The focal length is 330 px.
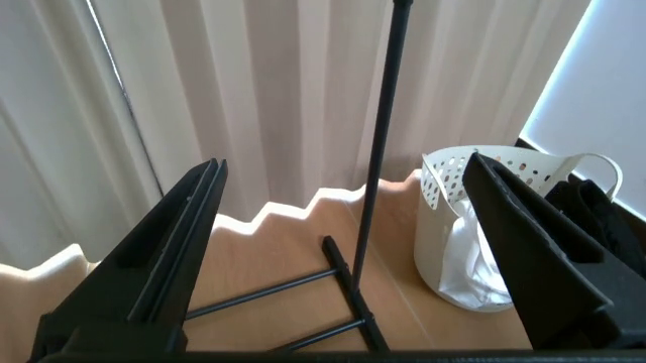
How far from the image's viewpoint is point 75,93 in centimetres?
72.1

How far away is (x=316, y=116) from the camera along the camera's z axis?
1.00 meters

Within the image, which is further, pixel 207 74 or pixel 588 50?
pixel 588 50

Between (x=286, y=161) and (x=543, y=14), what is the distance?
92.7cm

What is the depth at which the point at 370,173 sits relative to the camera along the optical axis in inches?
24.76

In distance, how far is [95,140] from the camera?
796mm

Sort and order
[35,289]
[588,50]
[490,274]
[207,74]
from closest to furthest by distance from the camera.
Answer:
[490,274] < [207,74] < [35,289] < [588,50]

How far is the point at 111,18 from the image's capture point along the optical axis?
2.076ft

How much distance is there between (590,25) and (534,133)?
0.41 meters

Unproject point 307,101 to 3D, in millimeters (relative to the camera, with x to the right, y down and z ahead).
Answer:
(-34, -220, 930)

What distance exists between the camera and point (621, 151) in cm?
107.6

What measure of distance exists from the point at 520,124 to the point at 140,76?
1.37m

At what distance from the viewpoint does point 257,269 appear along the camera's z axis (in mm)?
988

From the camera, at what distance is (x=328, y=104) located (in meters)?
1.01

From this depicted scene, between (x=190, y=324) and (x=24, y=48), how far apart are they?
703 mm

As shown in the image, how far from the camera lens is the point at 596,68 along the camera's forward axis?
1091mm

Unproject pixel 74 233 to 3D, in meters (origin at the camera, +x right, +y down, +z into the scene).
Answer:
(-0.654, 0.144, 0.879)

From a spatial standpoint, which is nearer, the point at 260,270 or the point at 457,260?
the point at 457,260

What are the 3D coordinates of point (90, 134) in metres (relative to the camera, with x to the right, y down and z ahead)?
(-0.545, -0.107, 0.786)

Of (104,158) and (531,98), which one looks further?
(531,98)

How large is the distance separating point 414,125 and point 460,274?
0.56m

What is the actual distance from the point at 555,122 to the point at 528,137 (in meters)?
0.13

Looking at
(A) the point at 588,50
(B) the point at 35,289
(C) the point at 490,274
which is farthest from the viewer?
(A) the point at 588,50
